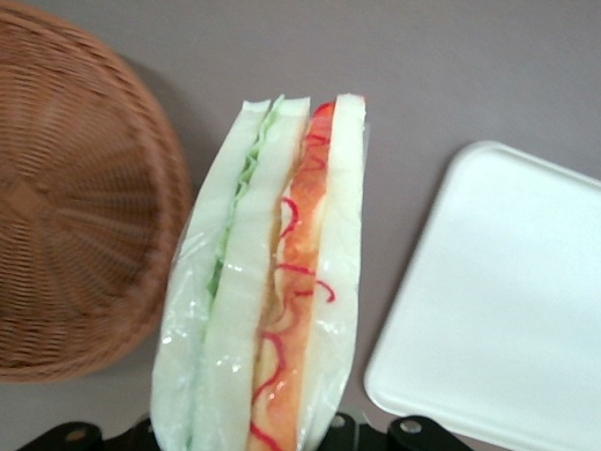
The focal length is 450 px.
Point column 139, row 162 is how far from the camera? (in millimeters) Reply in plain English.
Relative to the camera, point column 139, row 162 sits at a depth of 374 mm.

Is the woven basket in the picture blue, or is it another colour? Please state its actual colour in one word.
Brown

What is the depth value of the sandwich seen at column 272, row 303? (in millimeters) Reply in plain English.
The distance from the camera to the sandwich seen at column 272, row 303 is 120 mm.

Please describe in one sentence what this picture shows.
A plastic-wrapped sandwich with a green layer and an orange-red filling is seen at a dark gripper, between a brown woven basket and a white tray on a grey surface.

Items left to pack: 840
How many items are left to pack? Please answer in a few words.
840 items

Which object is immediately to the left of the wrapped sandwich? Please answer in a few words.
A brown woven basket

